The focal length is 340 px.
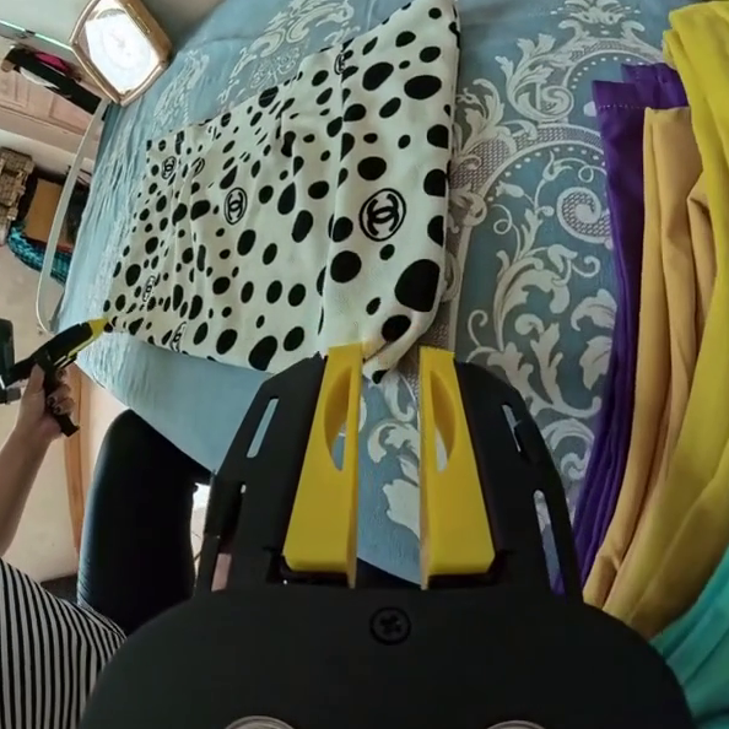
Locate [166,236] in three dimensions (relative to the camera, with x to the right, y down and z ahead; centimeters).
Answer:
(-24.8, -15.7, 37.2)

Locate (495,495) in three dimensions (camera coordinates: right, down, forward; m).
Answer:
(0.029, 0.029, 0.069)

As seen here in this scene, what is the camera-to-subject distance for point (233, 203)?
0.292 meters

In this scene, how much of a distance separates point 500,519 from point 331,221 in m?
0.209

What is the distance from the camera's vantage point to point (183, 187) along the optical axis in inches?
13.81

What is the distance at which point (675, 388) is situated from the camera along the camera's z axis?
94mm

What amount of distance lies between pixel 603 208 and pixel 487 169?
6.9 cm

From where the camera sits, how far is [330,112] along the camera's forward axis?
23.6cm

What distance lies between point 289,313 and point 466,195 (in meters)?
0.141

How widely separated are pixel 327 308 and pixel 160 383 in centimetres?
25.9

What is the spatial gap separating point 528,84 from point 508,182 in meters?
0.078

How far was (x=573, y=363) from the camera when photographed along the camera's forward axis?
143 mm

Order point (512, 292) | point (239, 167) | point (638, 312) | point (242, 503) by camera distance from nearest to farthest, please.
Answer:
point (242, 503) → point (638, 312) → point (512, 292) → point (239, 167)

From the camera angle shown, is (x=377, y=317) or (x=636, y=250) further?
(x=377, y=317)

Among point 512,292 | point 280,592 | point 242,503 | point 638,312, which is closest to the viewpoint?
point 280,592

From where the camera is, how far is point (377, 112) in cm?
20.2

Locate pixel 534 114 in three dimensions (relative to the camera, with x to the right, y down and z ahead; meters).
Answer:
(0.099, -0.149, 0.156)

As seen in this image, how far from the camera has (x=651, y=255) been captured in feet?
0.361

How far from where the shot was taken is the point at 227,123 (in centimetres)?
32.9

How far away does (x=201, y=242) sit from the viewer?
12.09 inches

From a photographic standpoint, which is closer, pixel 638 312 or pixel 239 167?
pixel 638 312

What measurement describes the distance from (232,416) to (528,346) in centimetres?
22.8

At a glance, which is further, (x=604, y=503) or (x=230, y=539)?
(x=604, y=503)
